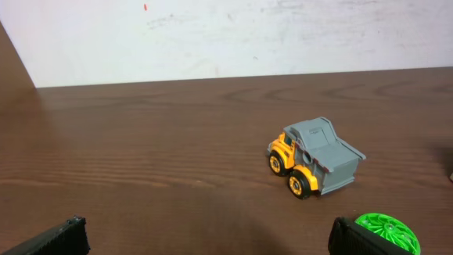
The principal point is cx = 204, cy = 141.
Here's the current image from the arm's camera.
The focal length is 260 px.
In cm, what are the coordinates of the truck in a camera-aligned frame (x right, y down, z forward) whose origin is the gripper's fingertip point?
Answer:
(11.5, -1.7, 17.0)
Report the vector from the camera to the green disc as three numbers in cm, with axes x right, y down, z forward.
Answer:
(16.7, 7.8, 23.2)
